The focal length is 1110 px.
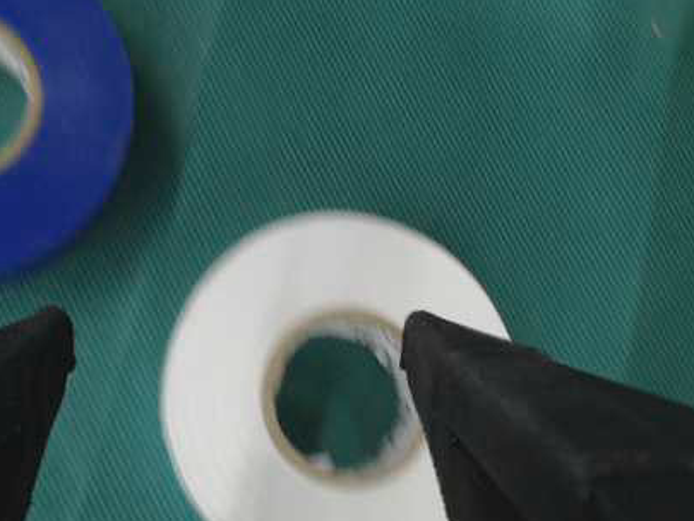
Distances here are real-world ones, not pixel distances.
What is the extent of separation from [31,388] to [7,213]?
0.099 meters

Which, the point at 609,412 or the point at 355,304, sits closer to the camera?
the point at 609,412

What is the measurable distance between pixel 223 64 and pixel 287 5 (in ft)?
0.070

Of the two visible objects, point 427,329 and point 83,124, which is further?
point 83,124

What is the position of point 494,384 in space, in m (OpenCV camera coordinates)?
(0.015, 0.013, 0.117)

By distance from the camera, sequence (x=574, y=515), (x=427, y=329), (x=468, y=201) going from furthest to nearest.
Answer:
(x=468, y=201), (x=427, y=329), (x=574, y=515)

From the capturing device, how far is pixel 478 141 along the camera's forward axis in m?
0.268

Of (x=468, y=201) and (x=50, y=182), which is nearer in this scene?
(x=50, y=182)

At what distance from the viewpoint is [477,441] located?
122 millimetres

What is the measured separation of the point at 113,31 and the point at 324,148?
0.055 meters

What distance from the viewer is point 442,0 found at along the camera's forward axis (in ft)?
0.897

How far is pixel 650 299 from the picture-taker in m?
0.268

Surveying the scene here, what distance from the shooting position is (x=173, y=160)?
0.251m

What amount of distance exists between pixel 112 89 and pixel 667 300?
0.452 feet

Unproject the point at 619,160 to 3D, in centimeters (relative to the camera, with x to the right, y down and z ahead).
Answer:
(6.5, -2.4, 27.4)

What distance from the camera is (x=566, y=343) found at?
0.859 feet

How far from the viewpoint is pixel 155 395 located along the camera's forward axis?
0.238m

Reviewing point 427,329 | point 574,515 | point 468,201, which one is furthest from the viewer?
point 468,201

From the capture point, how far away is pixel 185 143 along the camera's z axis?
0.827ft

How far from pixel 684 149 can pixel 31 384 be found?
19.4cm

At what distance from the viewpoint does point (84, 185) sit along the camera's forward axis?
0.743 feet

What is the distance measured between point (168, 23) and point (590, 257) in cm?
11.3

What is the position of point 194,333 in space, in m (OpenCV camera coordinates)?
(-0.031, 0.015, 0.225)
